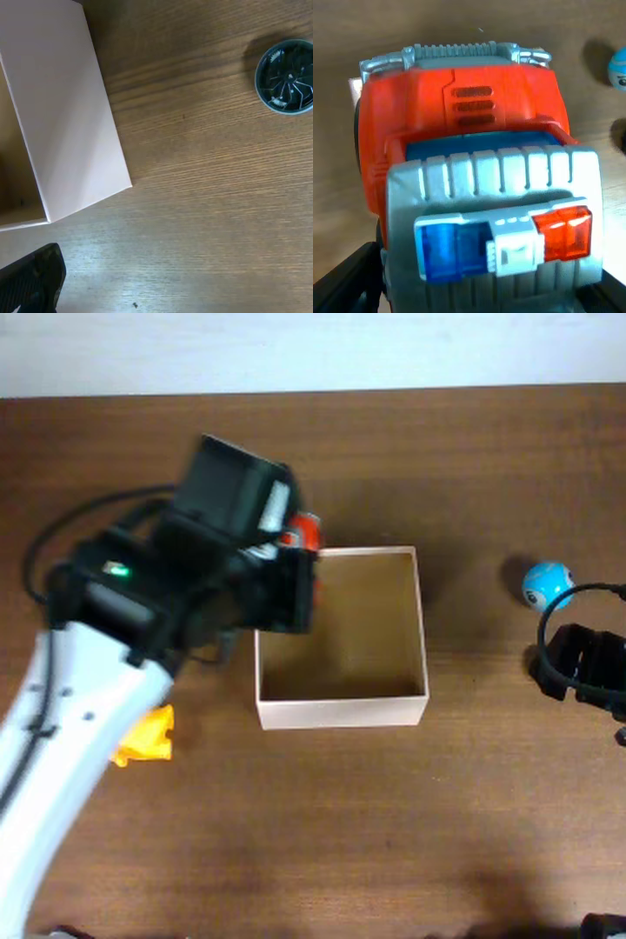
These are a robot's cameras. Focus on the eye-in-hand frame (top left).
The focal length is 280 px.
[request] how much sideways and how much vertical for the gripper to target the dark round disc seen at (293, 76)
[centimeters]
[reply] right by 6.5 centimetres and up by 4.0 centimetres
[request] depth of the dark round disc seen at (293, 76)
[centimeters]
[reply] around 19.7 centimetres
